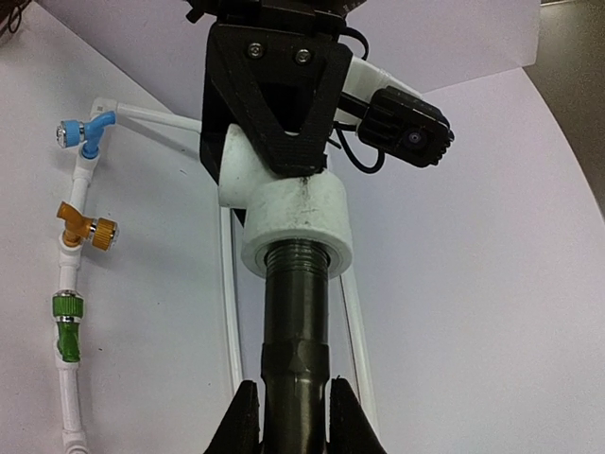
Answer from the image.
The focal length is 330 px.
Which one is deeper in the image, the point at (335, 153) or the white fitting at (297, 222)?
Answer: The point at (335, 153)
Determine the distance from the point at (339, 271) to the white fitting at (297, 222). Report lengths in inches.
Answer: 1.1 in
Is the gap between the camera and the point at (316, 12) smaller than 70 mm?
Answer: No
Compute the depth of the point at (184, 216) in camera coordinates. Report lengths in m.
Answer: 0.714 m
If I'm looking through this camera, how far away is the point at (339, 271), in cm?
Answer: 11.3 cm
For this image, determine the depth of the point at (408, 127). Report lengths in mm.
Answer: 175 mm
